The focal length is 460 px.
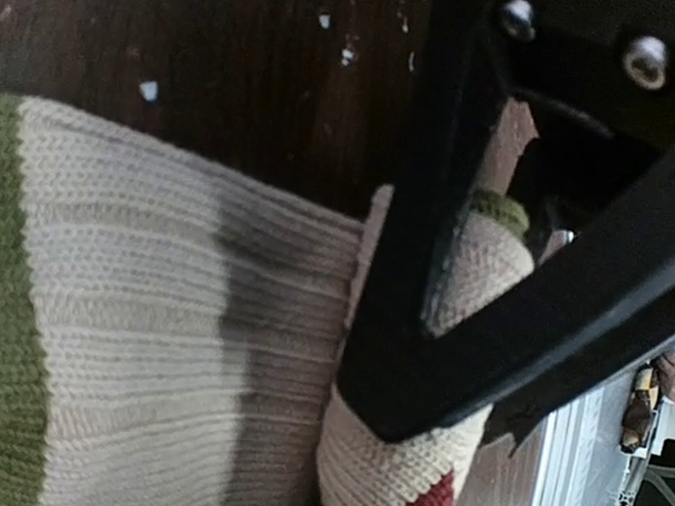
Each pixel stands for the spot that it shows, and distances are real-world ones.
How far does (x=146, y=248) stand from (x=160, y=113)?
20mm

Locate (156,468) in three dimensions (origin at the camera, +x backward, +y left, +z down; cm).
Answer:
(-6.3, 2.9, 3.3)

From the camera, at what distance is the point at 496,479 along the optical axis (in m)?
0.169

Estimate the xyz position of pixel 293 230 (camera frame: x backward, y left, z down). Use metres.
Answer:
(-0.084, 0.008, -0.004)

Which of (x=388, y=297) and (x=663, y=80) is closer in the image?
(x=663, y=80)

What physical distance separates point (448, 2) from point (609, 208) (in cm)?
4.3

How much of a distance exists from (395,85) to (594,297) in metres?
0.074

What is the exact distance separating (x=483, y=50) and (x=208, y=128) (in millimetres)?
45

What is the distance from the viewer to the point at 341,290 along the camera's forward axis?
93 millimetres

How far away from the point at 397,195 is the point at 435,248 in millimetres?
10

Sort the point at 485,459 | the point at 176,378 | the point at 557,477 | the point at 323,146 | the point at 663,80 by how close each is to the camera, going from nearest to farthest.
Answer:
the point at 663,80 → the point at 176,378 → the point at 323,146 → the point at 485,459 → the point at 557,477

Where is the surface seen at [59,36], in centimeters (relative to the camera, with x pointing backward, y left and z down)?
(-5.2, 3.9, -3.0)

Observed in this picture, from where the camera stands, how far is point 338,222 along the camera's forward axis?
92 mm

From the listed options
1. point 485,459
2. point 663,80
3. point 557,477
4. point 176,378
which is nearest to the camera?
point 663,80

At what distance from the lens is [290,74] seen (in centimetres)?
8.2

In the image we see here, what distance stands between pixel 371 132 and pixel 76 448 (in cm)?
8.3

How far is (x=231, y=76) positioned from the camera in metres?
0.073

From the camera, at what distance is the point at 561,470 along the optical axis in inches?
9.76

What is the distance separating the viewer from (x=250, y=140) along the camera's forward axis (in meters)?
0.077

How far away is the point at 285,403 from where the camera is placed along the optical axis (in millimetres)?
84

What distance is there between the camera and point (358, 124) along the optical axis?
9.6 cm

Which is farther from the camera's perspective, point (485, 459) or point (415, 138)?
point (485, 459)
